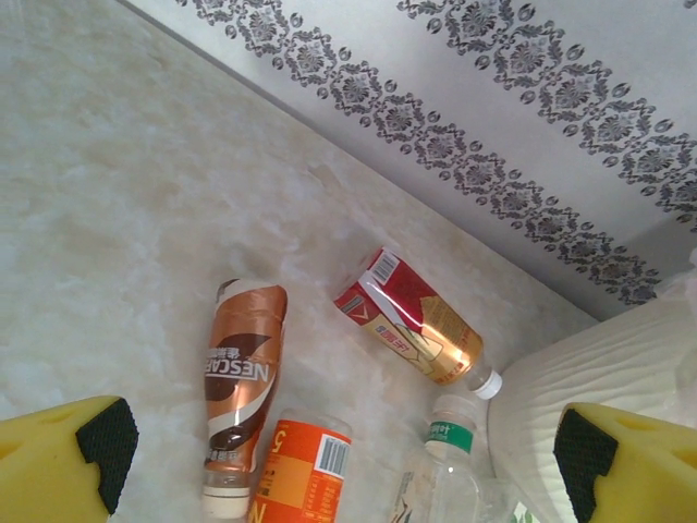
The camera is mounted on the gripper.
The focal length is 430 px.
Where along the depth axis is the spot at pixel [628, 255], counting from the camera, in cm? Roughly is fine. 54 cm.
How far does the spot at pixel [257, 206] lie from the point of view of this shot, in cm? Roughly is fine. 44 cm.
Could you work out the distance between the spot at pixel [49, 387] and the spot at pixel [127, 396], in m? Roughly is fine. 0.05 m.
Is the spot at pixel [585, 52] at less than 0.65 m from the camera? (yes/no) Yes.
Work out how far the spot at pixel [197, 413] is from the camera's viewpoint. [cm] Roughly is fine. 33 cm.
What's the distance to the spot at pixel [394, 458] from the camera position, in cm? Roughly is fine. 38 cm.
